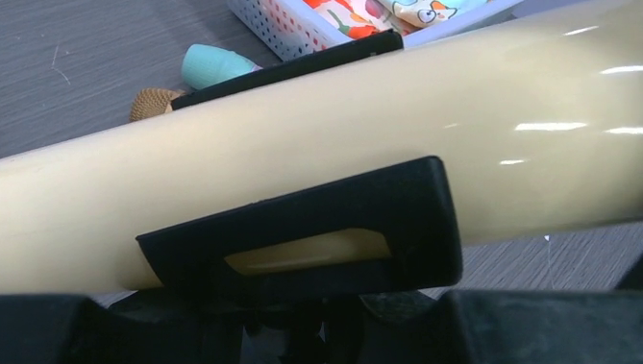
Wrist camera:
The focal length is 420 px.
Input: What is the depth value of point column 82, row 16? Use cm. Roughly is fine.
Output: 41cm
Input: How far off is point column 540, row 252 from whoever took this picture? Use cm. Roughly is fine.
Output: 37cm
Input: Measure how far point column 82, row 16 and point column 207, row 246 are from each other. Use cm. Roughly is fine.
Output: 45cm
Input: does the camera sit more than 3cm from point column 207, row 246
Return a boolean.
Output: true
